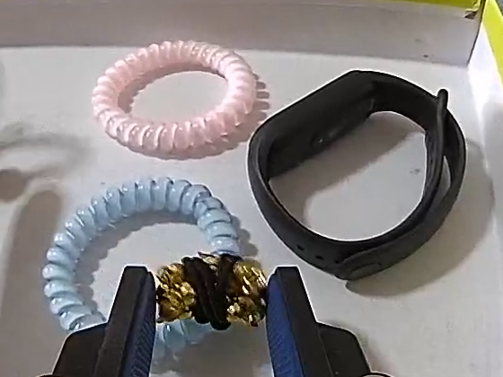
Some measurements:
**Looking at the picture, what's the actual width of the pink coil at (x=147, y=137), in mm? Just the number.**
54

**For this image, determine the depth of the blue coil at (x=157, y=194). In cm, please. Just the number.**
15.5

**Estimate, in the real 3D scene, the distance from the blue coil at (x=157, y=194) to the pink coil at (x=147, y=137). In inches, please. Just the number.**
0.9

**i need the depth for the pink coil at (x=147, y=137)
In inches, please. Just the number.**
6.8

